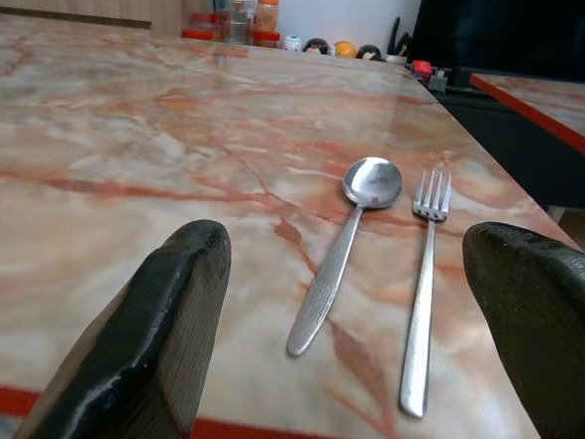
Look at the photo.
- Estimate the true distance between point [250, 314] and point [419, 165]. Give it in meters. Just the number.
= 0.244
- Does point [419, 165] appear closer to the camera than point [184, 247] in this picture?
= no
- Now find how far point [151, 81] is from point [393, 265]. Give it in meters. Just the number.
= 0.445
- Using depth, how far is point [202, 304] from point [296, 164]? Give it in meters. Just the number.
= 0.268
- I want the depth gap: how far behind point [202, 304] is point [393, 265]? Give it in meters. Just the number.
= 0.149
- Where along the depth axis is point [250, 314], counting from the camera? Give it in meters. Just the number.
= 0.182
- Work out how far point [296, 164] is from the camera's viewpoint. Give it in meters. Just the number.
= 0.335
